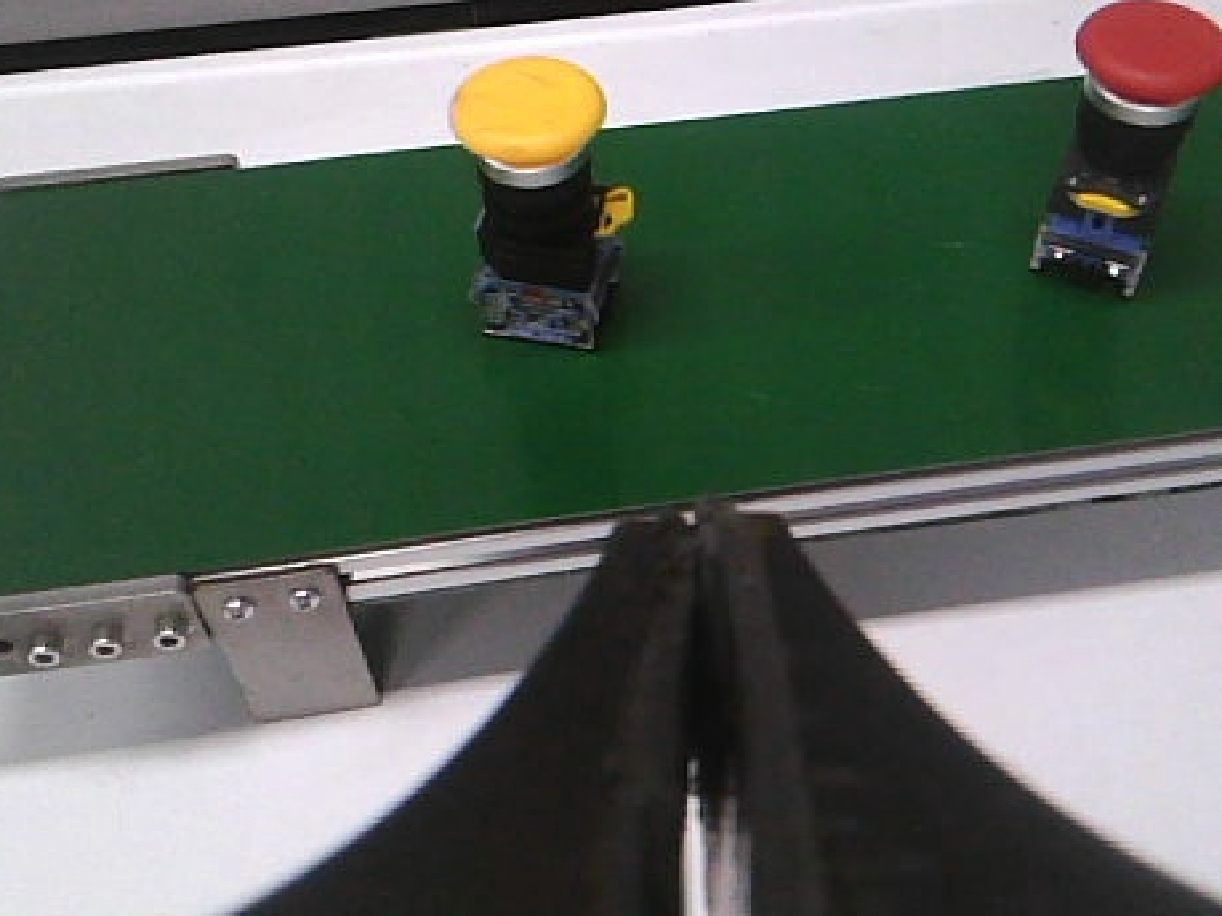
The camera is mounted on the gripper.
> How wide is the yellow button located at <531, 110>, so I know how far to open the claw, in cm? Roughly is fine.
4 centimetres
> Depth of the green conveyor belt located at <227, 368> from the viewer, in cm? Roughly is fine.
36 centimetres
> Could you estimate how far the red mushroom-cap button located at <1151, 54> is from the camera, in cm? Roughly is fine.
33 centimetres
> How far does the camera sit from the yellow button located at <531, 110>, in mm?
311 millimetres
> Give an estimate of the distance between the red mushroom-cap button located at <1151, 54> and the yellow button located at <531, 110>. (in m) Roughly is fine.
0.15 metres
